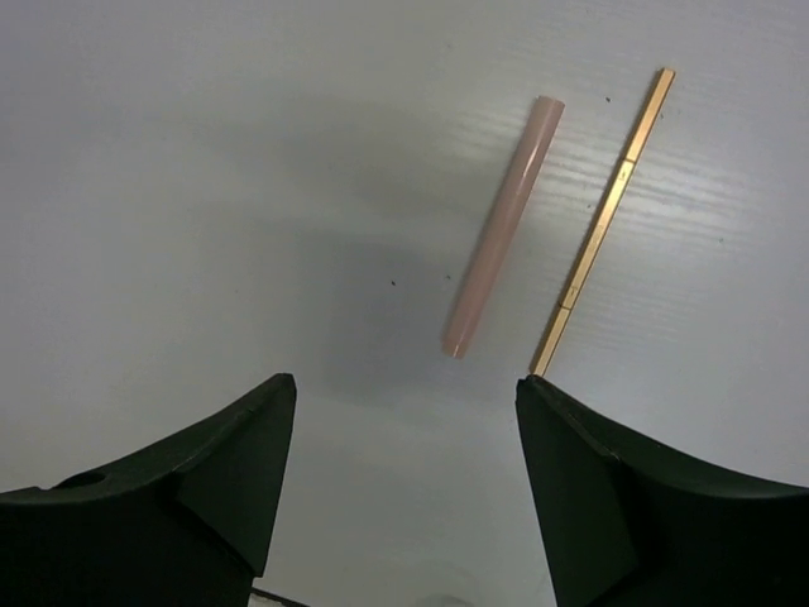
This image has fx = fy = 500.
I need the approach-axis distance from the fingertips to the gold stick. I need it in centimeters.
11.4

How far does the gold stick sit to either side of the jaws, in centimeters? Positive means right.
10.0

